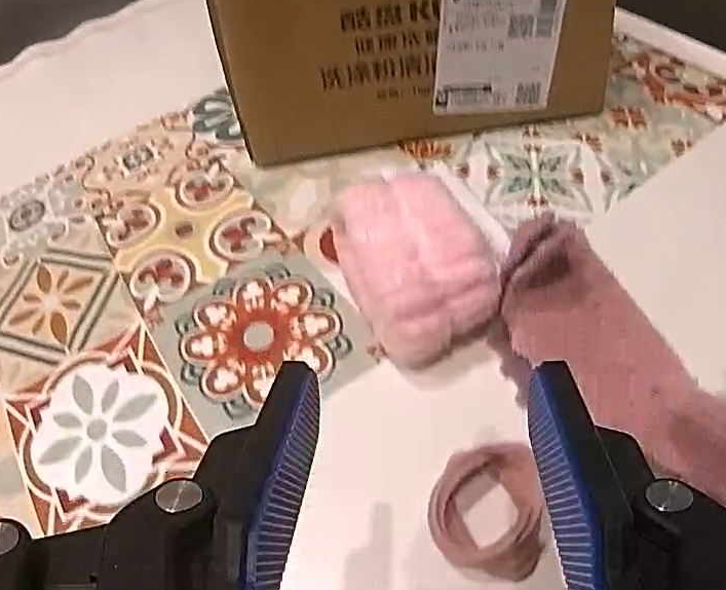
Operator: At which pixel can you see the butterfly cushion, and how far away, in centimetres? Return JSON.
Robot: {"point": null, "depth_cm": null}
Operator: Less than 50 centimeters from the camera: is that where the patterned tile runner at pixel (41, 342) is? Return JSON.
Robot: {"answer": true}
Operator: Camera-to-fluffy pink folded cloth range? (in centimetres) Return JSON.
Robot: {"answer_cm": 24.8}
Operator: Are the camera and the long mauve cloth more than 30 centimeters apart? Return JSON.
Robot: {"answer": false}
